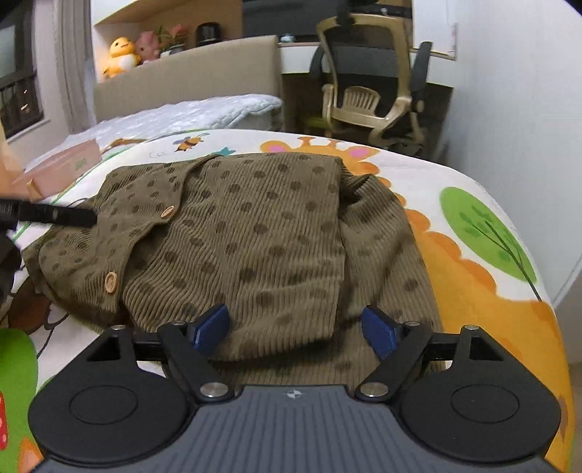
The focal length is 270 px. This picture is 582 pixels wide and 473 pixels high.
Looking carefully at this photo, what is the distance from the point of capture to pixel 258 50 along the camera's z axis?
1.100m

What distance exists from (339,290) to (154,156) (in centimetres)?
43.9

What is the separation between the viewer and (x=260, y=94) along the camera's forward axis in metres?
1.233

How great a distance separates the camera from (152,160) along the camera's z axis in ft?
1.368

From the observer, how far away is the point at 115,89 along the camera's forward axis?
4.392 feet

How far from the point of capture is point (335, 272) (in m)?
0.163

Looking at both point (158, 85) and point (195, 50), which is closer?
point (195, 50)

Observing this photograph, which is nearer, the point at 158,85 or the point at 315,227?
the point at 315,227

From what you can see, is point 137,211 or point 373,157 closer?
point 137,211

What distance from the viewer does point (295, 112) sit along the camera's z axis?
59.03 inches

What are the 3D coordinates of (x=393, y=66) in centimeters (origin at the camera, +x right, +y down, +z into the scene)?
(47.3, -87.0, 103.1)

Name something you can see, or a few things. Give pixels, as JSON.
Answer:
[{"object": "pink box", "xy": [62, 166]}]

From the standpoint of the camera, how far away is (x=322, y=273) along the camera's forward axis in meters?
0.163

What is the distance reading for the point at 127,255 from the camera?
158 millimetres

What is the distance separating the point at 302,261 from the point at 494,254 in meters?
0.178

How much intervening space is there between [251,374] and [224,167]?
17.5cm

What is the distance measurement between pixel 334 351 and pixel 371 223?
0.113 metres

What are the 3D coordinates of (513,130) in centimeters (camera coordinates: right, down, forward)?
(67.9, -36.8, 58.2)
